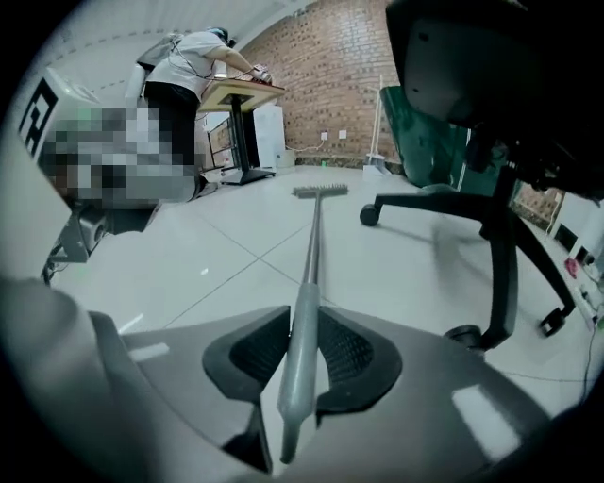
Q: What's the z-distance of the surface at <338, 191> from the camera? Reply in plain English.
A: Roughly 667 mm from the viewpoint.
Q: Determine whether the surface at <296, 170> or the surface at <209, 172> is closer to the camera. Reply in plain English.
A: The surface at <296, 170> is the nearer one.
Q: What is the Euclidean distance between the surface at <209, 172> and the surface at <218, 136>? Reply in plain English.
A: That's roughly 778 mm.
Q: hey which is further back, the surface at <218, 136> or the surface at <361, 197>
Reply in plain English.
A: The surface at <218, 136> is further away.
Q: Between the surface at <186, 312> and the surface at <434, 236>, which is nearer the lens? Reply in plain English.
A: The closer one is the surface at <186, 312>.
